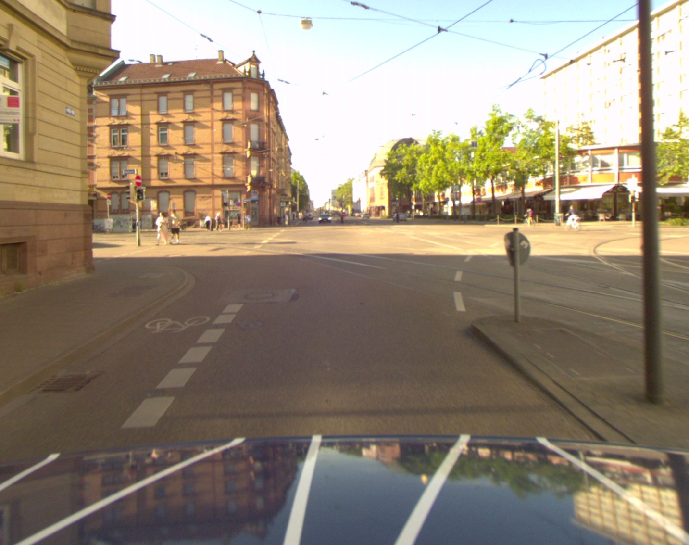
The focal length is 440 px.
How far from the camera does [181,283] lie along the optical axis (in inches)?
406

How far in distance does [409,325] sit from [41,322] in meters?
6.03

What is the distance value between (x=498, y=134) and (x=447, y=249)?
38.5 m

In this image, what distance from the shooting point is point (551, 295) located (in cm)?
1066

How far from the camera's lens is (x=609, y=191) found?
4676cm

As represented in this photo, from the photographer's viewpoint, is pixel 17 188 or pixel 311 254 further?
pixel 311 254

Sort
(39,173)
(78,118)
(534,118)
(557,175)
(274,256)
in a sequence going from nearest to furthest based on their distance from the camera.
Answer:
(39,173)
(78,118)
(274,256)
(557,175)
(534,118)

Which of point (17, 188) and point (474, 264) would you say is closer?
point (17, 188)

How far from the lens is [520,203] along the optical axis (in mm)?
57049

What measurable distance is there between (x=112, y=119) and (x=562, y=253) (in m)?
48.2

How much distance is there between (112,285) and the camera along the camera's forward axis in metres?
9.90

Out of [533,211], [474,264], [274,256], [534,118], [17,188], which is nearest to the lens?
[17,188]

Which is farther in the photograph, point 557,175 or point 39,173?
point 557,175

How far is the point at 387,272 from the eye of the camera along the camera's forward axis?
15843mm

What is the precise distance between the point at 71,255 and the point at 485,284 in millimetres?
10728

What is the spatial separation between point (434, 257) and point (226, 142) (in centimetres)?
3376

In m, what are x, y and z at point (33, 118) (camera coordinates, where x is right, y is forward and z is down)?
(-6.39, 8.27, -3.14)

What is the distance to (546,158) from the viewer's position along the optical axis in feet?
159

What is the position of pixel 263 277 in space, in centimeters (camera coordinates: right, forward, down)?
(-209, 1117, 9)

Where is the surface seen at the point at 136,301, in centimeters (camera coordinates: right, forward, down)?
(-404, 838, 55)

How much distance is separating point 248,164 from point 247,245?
28.6 meters

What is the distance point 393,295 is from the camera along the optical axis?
11273 mm

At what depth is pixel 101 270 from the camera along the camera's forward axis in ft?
41.4
